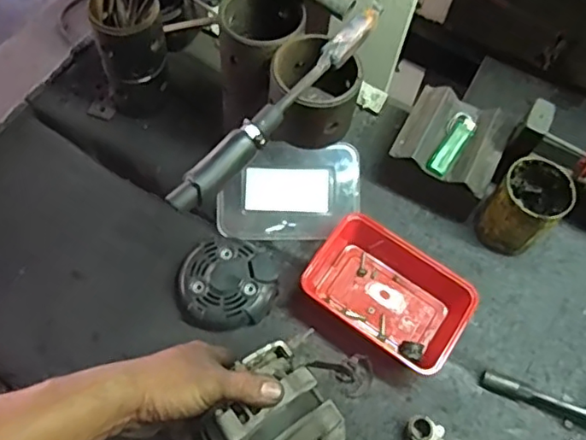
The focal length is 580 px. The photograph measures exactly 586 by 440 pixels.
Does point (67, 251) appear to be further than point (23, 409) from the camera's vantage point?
Yes

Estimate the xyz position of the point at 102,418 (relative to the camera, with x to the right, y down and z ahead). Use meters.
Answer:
(-0.148, 0.152, 0.463)

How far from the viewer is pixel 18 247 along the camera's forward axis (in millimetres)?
710

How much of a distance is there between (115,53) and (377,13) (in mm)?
316

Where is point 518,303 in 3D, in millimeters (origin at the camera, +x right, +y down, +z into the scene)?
(268, 97, 707)

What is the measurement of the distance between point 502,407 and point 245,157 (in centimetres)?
40.9

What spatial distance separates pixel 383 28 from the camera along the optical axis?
0.900 metres

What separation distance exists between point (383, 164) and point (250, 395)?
38.7 centimetres

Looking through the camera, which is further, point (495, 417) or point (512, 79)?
point (512, 79)

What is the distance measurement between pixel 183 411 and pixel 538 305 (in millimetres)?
443

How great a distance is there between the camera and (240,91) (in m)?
0.628

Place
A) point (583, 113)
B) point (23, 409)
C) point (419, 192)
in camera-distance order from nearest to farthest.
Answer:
point (23, 409) < point (419, 192) < point (583, 113)

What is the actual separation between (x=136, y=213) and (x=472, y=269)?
0.427 m

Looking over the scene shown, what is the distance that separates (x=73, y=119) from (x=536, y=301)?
0.640 metres

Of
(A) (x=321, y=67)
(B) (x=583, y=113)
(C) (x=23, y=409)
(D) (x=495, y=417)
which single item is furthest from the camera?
(B) (x=583, y=113)

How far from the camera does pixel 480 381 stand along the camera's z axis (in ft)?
2.203

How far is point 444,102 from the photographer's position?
0.708m

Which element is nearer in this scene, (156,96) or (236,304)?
(236,304)

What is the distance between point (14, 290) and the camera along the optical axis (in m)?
0.691

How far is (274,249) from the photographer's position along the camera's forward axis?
722 millimetres

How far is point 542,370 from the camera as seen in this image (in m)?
0.678

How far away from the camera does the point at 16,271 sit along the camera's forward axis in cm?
70.0

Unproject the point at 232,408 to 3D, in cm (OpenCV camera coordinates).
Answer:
(-5.1, 15.8, 50.6)
